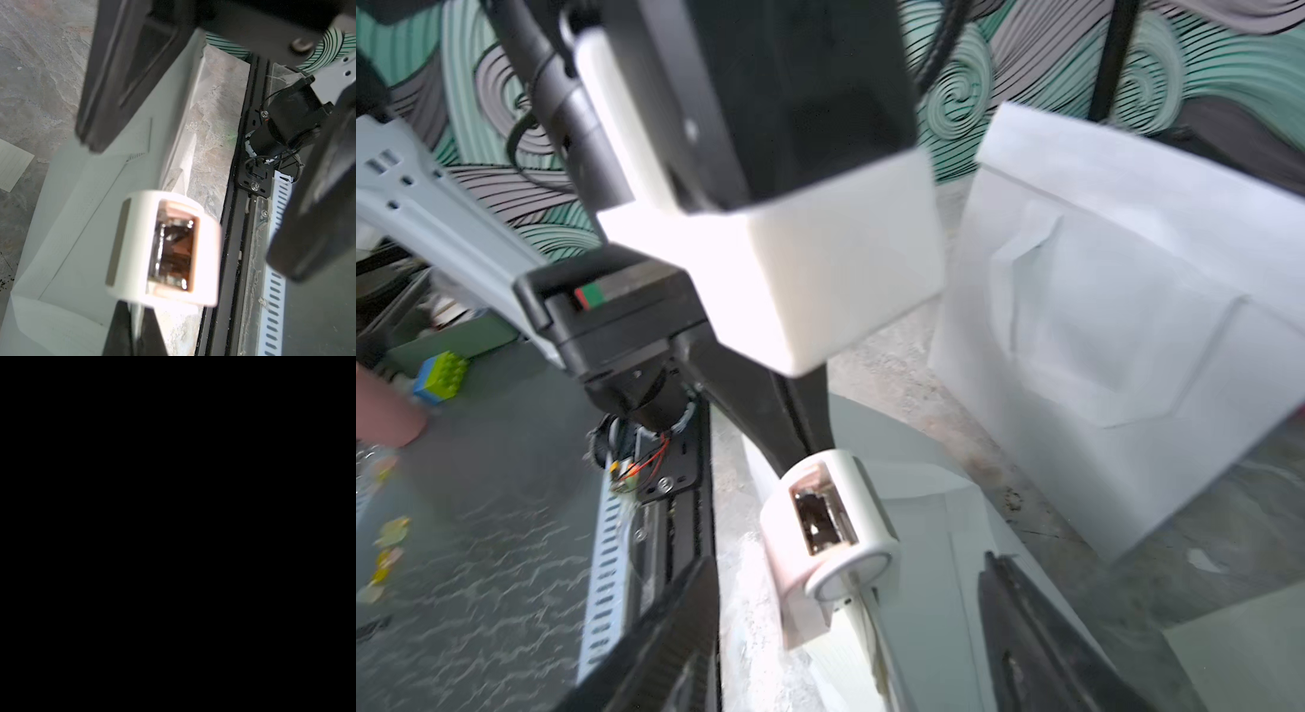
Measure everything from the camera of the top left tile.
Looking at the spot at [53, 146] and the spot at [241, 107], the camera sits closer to the spot at [53, 146].
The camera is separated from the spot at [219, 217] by 0.408 metres.
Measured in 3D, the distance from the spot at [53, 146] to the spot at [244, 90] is 0.442 metres.
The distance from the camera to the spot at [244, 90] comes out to 0.560 metres.
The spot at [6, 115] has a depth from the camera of 0.327 metres.
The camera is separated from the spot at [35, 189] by 0.305 metres.
